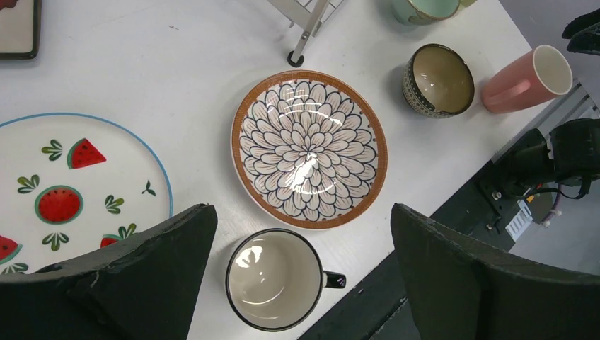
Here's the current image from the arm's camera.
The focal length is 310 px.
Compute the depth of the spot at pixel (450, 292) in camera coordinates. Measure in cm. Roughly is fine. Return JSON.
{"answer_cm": 9}
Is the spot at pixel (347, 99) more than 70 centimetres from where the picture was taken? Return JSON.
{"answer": false}
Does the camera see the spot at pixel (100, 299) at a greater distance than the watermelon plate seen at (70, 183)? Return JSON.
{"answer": false}
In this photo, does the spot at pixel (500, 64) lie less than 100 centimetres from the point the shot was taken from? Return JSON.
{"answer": true}
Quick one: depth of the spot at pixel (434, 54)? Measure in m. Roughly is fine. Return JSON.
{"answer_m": 0.47}
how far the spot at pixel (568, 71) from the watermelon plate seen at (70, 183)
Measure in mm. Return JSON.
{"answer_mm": 693}
